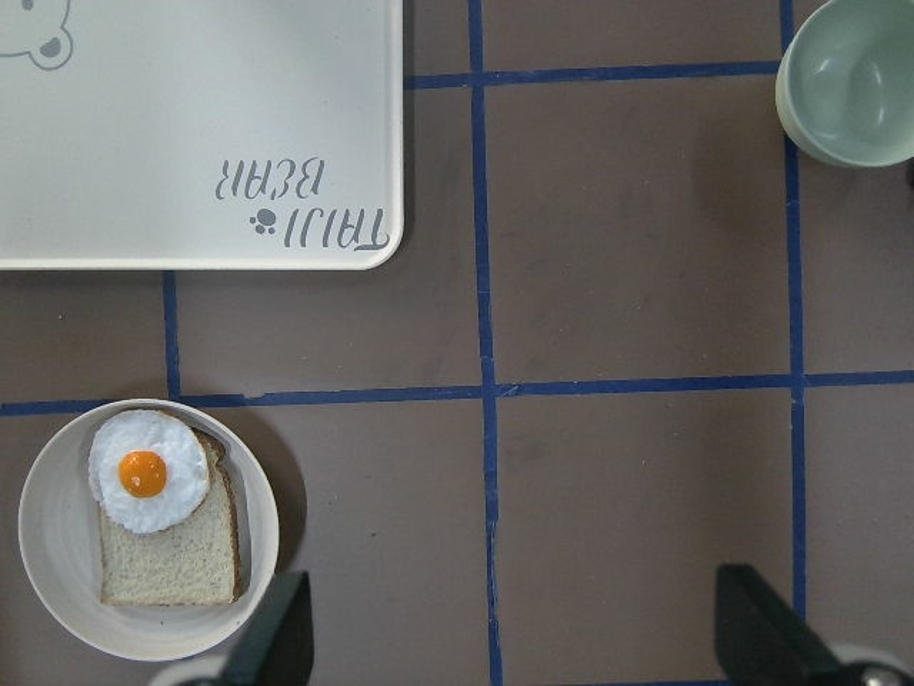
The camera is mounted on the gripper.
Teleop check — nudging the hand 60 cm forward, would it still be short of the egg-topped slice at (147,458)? Nope
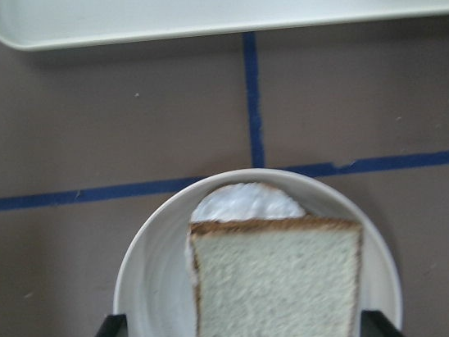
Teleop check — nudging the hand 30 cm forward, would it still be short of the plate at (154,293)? Nope
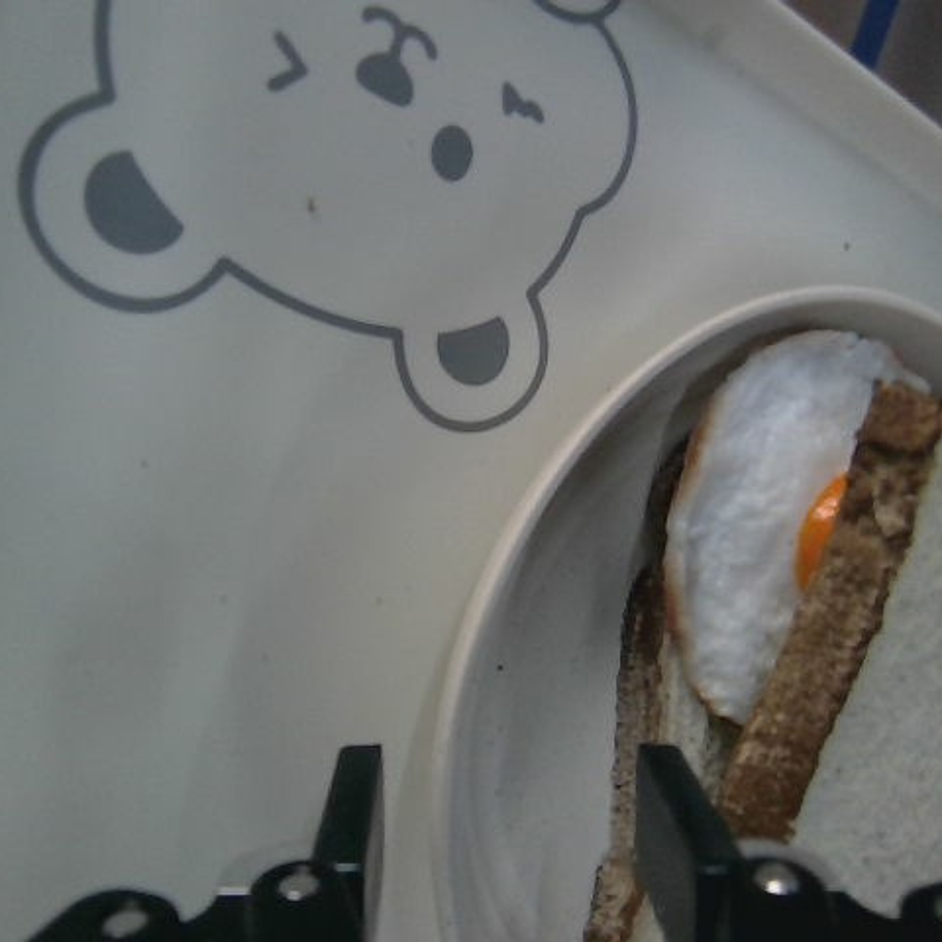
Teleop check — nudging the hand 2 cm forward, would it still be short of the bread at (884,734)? Yep
